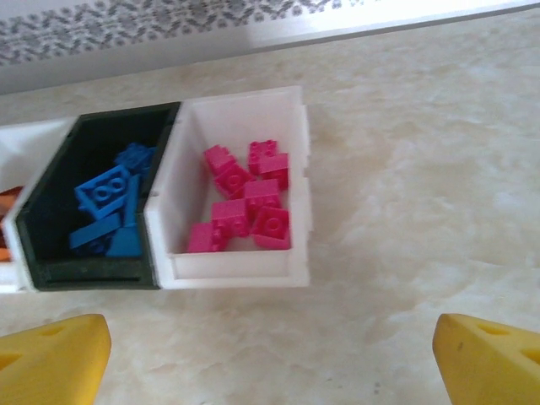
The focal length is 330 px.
Of the two ends of the x-interval covering the pink lego at column 229, row 214 and the blue lego at column 99, row 196, which, right or left, is set by the pink lego at column 229, row 214?
Options: left | right
-> right
Cutting a strip off one side of this photo to lose the pink lego at column 229, row 214 but keep the blue lego at column 99, row 196, which side should I cut, left or right?
Options: left | right
-> right
